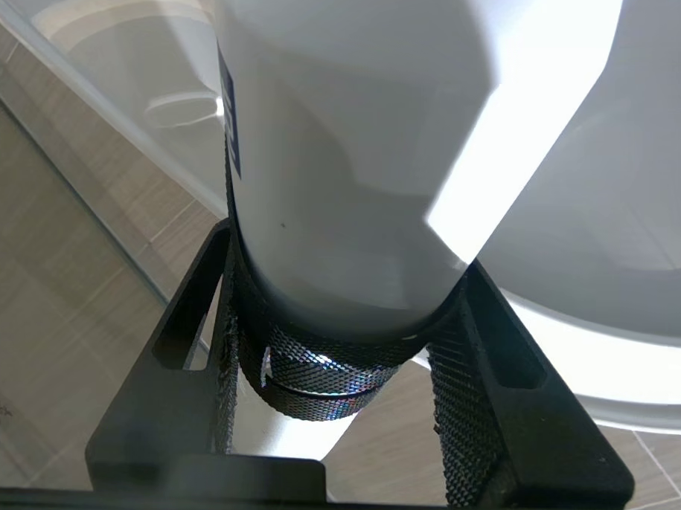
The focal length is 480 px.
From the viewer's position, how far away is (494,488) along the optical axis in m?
0.08

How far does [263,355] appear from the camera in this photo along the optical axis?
0.10 metres

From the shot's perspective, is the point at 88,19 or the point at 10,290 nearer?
the point at 88,19

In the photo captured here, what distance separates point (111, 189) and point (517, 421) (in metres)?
0.64

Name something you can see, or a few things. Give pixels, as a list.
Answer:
- cleaner (346,175)

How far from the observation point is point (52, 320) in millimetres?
735

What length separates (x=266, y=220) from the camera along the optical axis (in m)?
0.07

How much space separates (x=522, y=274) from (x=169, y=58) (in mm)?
214

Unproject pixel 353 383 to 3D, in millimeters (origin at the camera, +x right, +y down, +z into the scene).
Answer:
(3, 27, 102)

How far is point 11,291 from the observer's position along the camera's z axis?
72.7 cm

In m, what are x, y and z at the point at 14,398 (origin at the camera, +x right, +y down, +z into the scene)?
(-0.610, 0.270, 0.831)

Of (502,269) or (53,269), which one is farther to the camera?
(53,269)

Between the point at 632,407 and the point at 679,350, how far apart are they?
44mm

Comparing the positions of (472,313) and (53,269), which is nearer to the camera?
(472,313)

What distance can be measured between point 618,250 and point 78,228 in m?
0.65

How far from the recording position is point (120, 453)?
6.7cm

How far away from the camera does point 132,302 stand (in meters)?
0.69

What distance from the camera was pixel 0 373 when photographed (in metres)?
0.81
